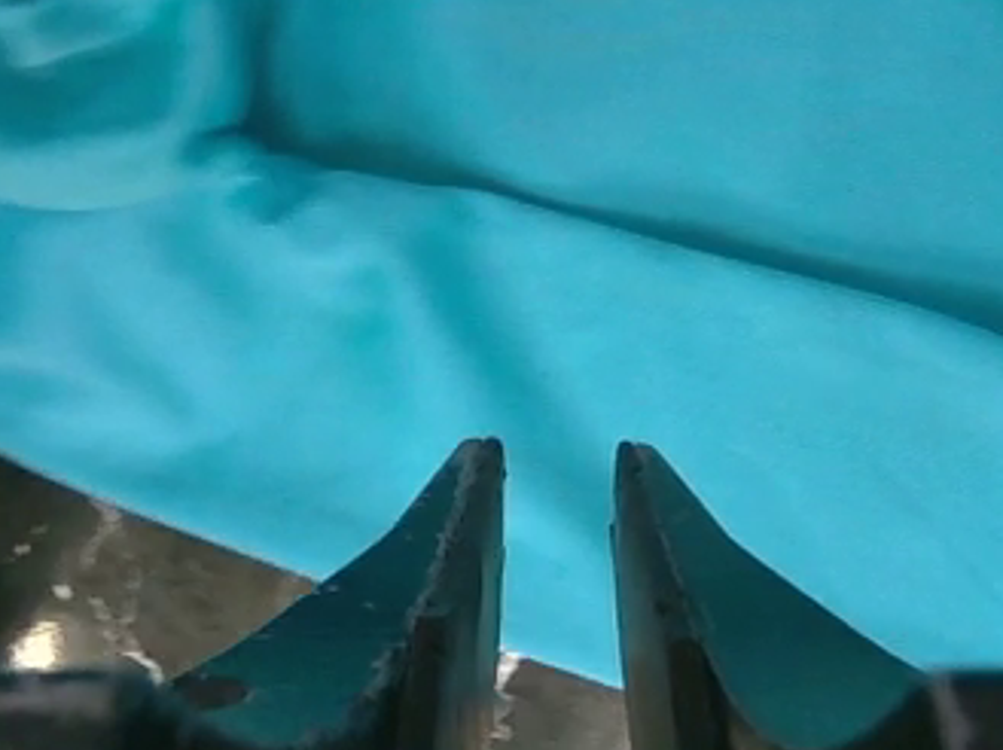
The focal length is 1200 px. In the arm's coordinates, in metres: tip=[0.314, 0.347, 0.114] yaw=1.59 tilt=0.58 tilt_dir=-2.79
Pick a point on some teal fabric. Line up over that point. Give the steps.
Teal fabric: pixel (897, 44)
Where the gripper would land: (657, 260)
Offset right in the picture ≈ 0.043 m
Offset up in the picture ≈ 0.042 m
Picture right, in the arm's axes = (cos(yaw), sin(yaw)) = (cos(1.59), sin(1.59)) = (-0.019, 1.000)
Picture up, in the arm's axes = (-sin(yaw), cos(yaw)) = (-1.000, -0.019)
Move = offset right × picture right + offset up × picture up = 0.043 × (-0.019, 1.000) + 0.042 × (-1.000, -0.019) = (-0.043, 0.042) m
Target = tip + move = (0.314, 0.347) + (-0.043, 0.042) = (0.271, 0.389) m
Length of the move = √((-0.043)² + 0.042²) = 0.060 m
Lined up before the move (within 0.02 m)? 0.060 ≥ 0.02, so no
